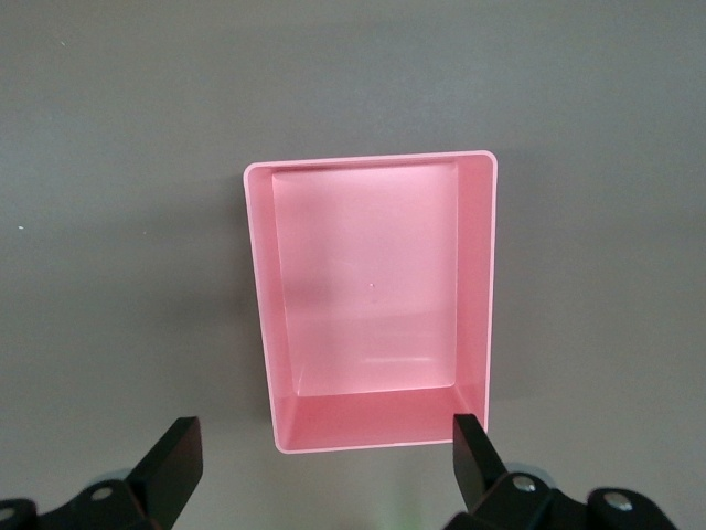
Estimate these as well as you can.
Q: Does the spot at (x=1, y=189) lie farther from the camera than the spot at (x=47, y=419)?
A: nope
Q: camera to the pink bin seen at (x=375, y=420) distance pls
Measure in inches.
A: 20.6 in, roughly.
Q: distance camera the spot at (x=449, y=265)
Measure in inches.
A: 21.0 in from the camera.
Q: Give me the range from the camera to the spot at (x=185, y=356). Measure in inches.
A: 21.8 in from the camera.
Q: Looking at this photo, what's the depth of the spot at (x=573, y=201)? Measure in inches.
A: I'd say 20.3 in.
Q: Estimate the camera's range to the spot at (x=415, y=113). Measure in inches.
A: Somewhere near 19.0 in.
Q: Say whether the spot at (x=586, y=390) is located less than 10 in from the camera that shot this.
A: nope
